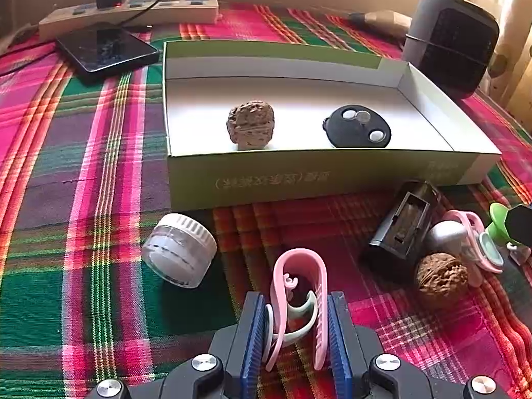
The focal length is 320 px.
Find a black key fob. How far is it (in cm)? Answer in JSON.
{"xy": [358, 126], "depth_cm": 20.4}
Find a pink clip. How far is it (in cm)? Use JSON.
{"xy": [300, 300], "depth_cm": 13.0}
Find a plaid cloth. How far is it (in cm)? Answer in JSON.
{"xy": [38, 264], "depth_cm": 11.2}
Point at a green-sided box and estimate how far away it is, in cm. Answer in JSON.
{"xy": [326, 176], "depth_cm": 16.4}
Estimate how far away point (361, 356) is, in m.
0.082
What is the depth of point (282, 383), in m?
0.111
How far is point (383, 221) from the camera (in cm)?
15.7
